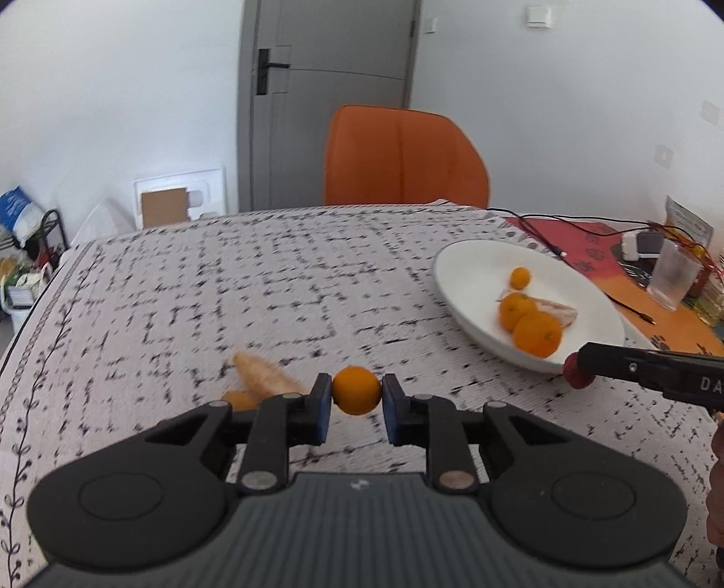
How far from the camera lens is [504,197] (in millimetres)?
1122

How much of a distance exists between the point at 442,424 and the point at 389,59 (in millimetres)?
1830

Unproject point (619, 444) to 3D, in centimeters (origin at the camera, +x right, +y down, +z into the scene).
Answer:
(20.4, 11.2, 18.7)

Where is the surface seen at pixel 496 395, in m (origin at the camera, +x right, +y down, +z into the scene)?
(0.101, 0.069, 0.229)

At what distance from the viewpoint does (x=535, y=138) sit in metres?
0.918

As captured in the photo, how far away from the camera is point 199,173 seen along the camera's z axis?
1392 millimetres

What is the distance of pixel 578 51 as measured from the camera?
636 mm

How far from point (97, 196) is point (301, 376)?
169.9 centimetres

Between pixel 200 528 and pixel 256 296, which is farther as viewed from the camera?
pixel 256 296

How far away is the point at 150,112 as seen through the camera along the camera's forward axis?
1.140 m

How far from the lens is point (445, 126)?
804 millimetres

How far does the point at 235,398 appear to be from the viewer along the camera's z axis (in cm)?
18.4

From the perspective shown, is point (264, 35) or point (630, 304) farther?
point (264, 35)

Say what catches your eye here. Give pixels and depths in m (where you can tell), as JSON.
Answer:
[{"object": "rack", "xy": [45, 219]}, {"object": "red-orange mat", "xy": [588, 244], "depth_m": 0.557}, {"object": "brownish round fruit", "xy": [238, 400], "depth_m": 0.184}, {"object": "orange chair", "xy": [403, 158], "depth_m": 0.797}, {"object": "small orange fruit", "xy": [356, 389], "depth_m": 0.132}, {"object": "glass", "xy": [673, 280]}]

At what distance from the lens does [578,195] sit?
0.820 meters

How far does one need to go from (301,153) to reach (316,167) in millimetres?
113

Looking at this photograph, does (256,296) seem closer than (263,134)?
Yes

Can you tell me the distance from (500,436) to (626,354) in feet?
0.410
